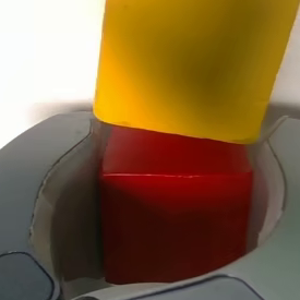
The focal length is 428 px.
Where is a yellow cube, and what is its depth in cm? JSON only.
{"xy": [196, 41], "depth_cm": 9.4}
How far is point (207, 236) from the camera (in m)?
0.111
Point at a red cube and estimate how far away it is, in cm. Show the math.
Pixel: (175, 204)
Opposite edges: (100, 205), (251, 205)
Span in the image = 251 - 100 = 151 px
Actual span ≈ 3.8 cm
Depth = focal length * actual span / span in the image = 428 * 3.8 / 151 = 10.8 cm
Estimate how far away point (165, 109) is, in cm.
10.1
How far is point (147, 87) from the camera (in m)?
0.100
